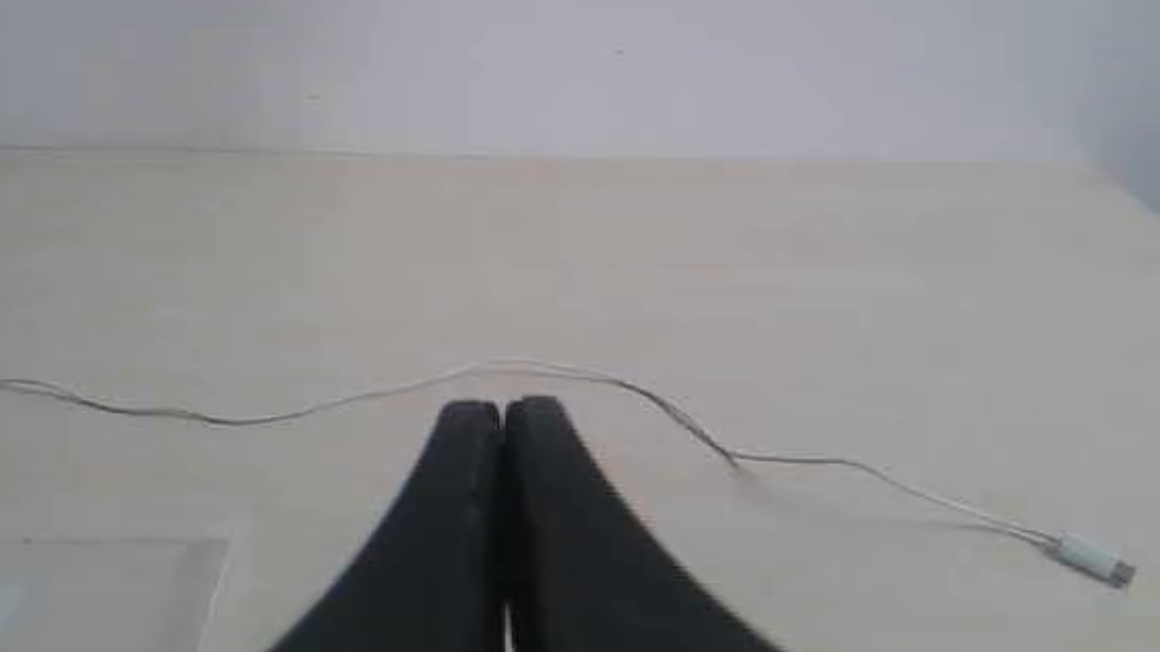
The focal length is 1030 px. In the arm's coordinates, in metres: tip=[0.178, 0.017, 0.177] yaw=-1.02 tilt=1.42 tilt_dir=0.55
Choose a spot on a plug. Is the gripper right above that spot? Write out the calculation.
Plug: at (1093, 558)
Spot straight below the gripper: below the image
Offset right in the image ≈ 0.239 m
Offset up in the image ≈ 0.188 m
Image right, in the arm's axes = (cos(yaw), sin(yaw)) = (cos(-1.02), sin(-1.02)) = (0.523, -0.852)
Image up, in the arm's axes = (-sin(yaw), cos(yaw)) = (0.852, 0.523)
Move = offset right × image right + offset up × image up = 0.239 × (0.523, -0.852) + 0.188 × (0.852, 0.523) = (0.285, -0.105) m
New position = tip + move = (0.178, 0.017) + (0.285, -0.105) = (0.463, -0.088) m
Distance to move = √(0.285² + (-0.105)²) = 0.304 m
Lined up (within 0.02 m)? 0.304 ≥ 0.02, so no
